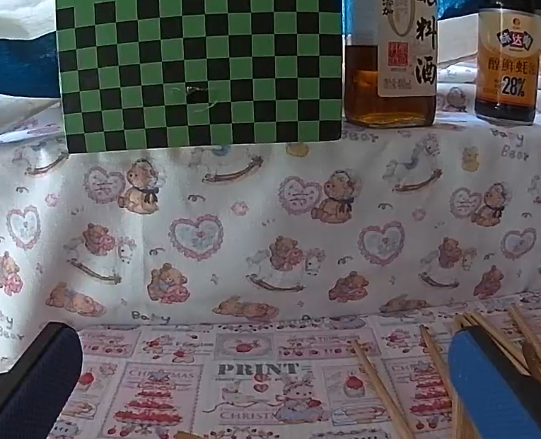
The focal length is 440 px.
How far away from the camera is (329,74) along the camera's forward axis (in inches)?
9.75

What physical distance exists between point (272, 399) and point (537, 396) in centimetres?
20.2

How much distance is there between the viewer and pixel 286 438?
0.219m

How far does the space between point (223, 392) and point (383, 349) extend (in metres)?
0.116

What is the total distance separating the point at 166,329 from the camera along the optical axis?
318 millimetres

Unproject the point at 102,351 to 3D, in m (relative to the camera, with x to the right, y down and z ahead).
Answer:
(-0.121, 0.097, 0.290)

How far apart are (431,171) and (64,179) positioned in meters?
0.260

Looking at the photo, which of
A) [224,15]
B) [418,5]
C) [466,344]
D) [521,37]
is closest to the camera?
[466,344]

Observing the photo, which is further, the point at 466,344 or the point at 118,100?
the point at 118,100

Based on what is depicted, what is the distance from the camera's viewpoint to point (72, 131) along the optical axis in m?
0.246

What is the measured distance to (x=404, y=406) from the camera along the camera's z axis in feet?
0.779

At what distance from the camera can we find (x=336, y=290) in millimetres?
318

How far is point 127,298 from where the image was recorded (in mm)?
306

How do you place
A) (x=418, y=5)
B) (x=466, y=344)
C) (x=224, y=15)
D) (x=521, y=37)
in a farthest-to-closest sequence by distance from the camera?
(x=521, y=37), (x=418, y=5), (x=224, y=15), (x=466, y=344)

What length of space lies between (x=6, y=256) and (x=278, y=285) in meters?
0.210

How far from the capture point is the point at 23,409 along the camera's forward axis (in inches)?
2.86

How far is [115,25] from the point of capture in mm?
223

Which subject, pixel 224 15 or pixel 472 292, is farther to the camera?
pixel 472 292

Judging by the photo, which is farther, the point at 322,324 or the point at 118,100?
the point at 322,324

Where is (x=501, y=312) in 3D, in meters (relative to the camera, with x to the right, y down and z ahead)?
(0.195, 0.080, 0.324)

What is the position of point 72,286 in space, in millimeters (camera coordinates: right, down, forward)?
(-149, 52, 302)

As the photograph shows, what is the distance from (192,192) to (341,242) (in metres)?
0.110

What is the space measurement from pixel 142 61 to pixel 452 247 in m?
0.262
